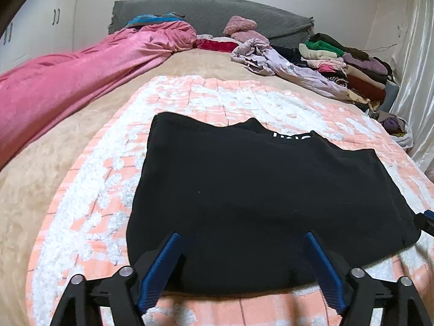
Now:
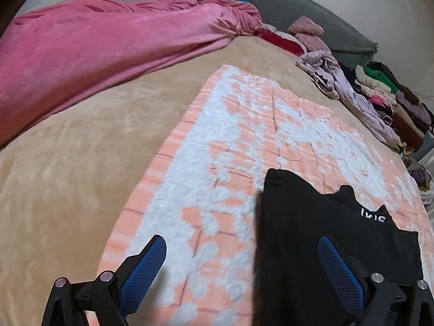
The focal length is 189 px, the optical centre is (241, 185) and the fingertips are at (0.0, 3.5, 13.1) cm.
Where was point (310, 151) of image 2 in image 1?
[220, 110]
